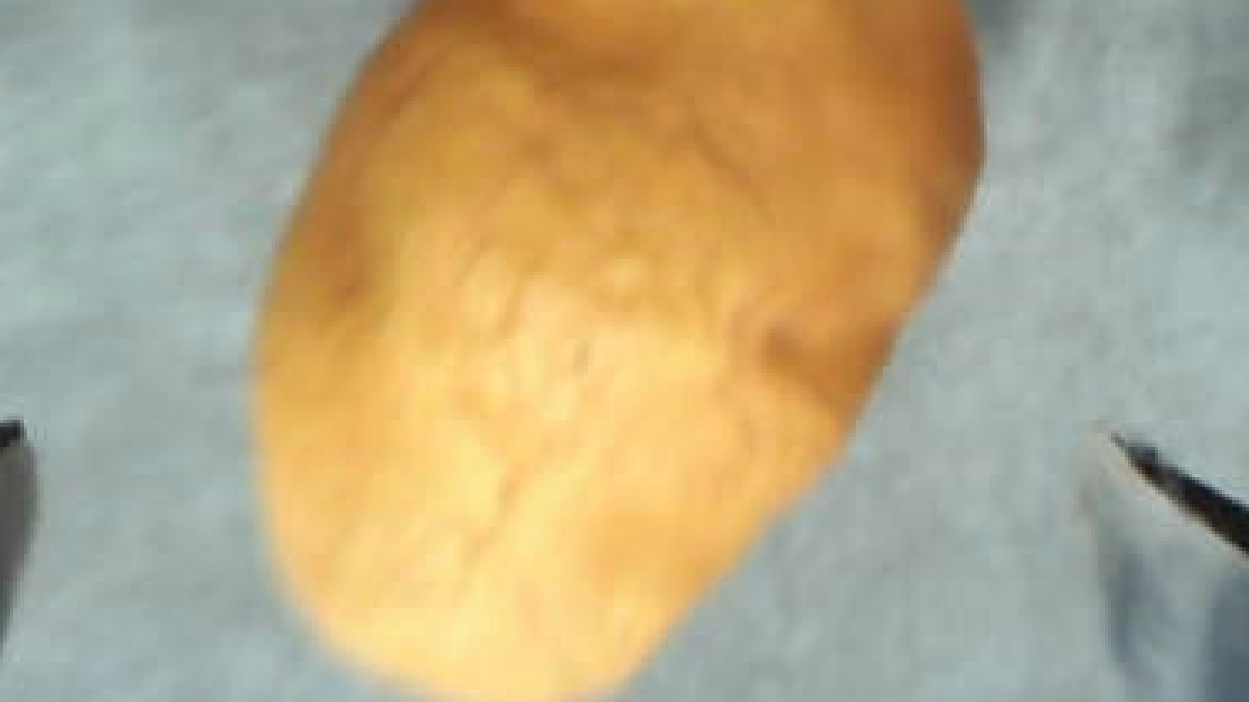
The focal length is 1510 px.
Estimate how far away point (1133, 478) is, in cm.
12.6
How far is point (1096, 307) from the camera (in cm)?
17.0
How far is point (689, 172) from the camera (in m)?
0.118
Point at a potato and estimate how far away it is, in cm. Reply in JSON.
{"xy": [632, 209], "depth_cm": 11.9}
